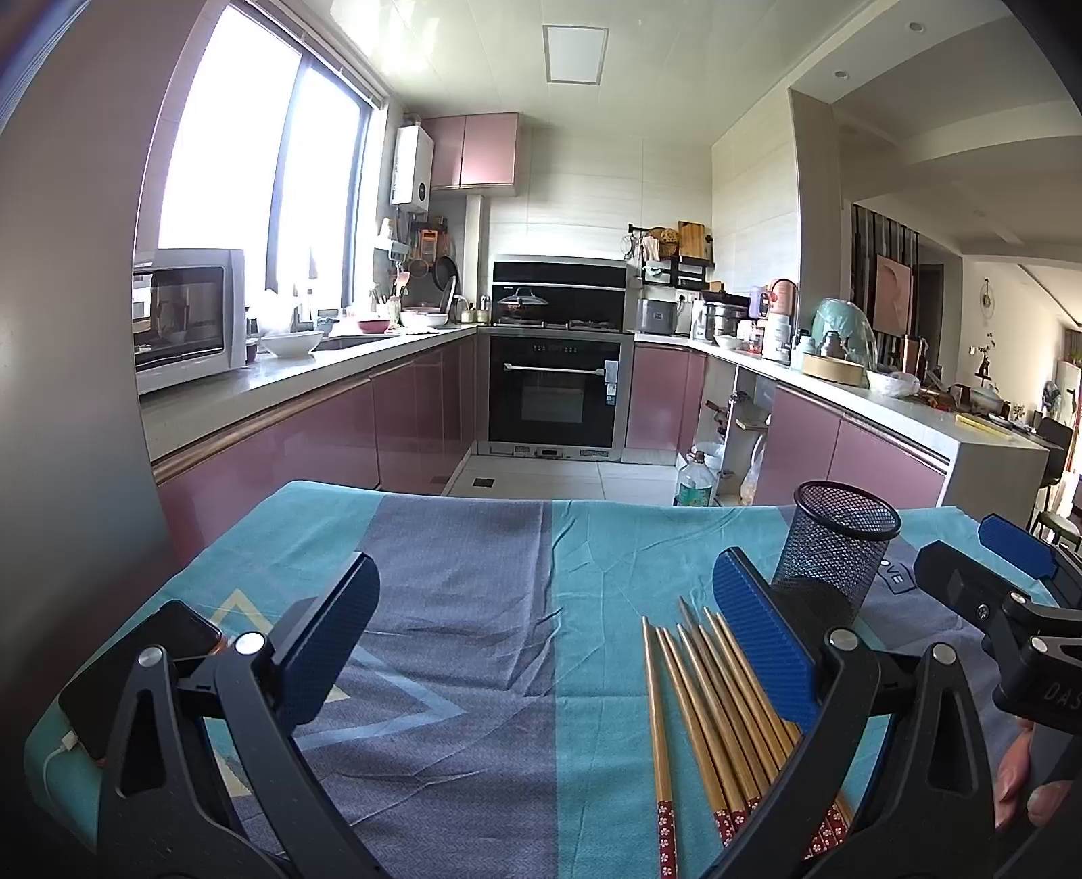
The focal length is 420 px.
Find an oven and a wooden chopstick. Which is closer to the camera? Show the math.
Oven: at (558, 392), depth ≈ 235.1 cm
Wooden chopstick: at (663, 782), depth ≈ 13.7 cm
Comparison: 13.7 < 235.1
Closer to the camera: wooden chopstick
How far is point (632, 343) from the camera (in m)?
2.235
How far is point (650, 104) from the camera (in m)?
1.834
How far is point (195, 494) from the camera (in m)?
0.398
